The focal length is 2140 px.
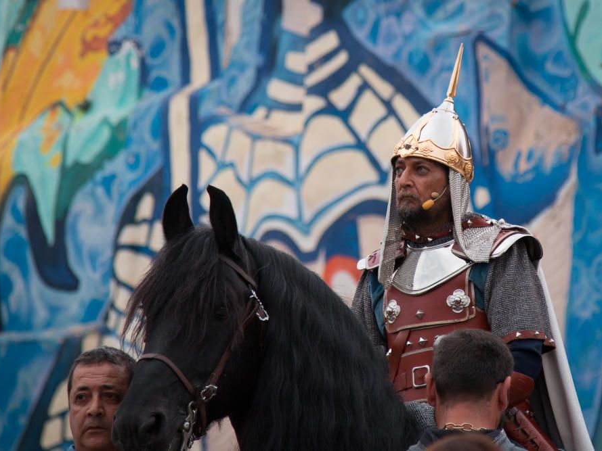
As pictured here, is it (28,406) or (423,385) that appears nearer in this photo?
(423,385)

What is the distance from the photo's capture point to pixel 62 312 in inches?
849

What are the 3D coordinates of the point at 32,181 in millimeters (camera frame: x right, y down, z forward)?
(-2830, -463, 22590)

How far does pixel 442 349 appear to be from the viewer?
627cm

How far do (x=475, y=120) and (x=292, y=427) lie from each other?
8.39 metres

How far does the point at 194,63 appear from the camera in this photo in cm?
2029

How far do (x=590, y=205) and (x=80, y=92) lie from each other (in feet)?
32.3

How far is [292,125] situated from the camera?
1778 centimetres

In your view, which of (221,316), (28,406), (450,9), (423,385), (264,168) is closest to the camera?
(221,316)

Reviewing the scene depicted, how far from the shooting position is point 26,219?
22.5 metres

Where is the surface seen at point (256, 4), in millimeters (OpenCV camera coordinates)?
(-391, -1939, 18783)

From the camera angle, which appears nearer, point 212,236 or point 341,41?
point 212,236

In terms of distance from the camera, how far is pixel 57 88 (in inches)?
899

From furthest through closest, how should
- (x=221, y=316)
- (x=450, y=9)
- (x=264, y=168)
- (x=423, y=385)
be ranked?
1. (x=264, y=168)
2. (x=450, y=9)
3. (x=423, y=385)
4. (x=221, y=316)

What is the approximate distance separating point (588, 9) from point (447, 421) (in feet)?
27.1

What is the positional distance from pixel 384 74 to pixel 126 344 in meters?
3.60

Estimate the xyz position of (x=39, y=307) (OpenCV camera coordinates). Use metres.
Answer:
(-2.69, 0.85, 22.06)

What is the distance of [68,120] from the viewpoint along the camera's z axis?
73.2ft

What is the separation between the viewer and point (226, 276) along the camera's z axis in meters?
6.61

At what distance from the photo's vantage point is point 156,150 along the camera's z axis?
20.0 metres

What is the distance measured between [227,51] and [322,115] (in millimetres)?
2667

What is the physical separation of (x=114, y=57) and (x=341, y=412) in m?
15.4
